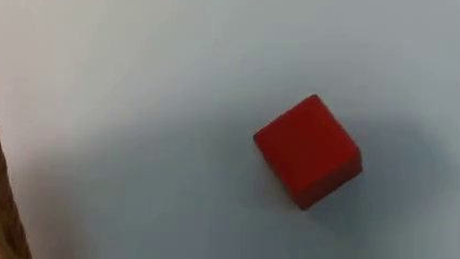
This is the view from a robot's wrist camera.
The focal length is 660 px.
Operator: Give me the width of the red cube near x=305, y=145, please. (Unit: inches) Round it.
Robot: Roughly 2 inches.
